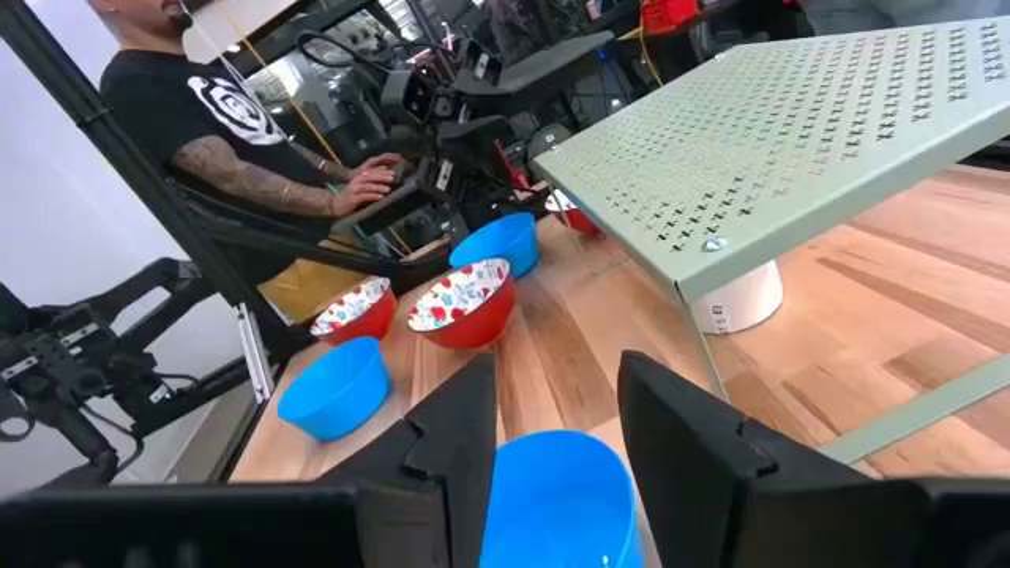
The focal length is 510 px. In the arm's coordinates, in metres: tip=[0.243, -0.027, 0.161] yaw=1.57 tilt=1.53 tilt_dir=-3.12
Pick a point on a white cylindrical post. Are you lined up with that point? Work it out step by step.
White cylindrical post: at (739, 295)
Where the gripper would land if it went straight down: below the picture
Offset right in the picture ≈ 0.086 m
Offset up in the picture ≈ 0.219 m
Picture right, in the arm's axes = (cos(yaw), sin(yaw)) = (cos(1.57), sin(1.57)) = (0.001, 1.000)
Picture up, in the arm's axes = (-sin(yaw), cos(yaw)) = (-1.000, 0.001)
Move = offset right * picture right + offset up * picture up = 0.086 * (0.001, 1.000) + 0.219 * (-1.000, 0.001) = (-0.219, 0.086) m
Target = tip + move = (0.243, -0.027) + (-0.219, 0.086) = (0.024, 0.059) m
Distance to move = sqrt((-0.219)^2 + 0.086^2) = 0.235 m
Lined up (within 0.02 m)? 0.235 >= 0.02, so no
